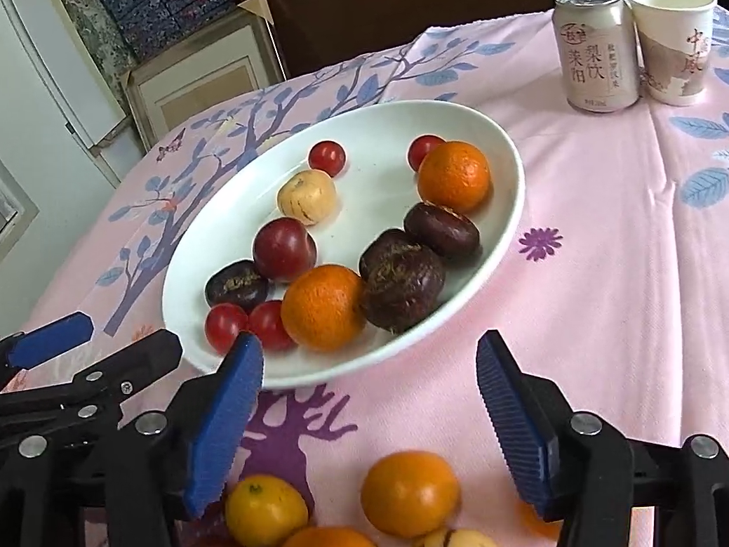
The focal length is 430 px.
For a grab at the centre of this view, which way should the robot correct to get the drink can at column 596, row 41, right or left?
right
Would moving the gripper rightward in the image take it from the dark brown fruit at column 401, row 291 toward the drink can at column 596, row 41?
yes
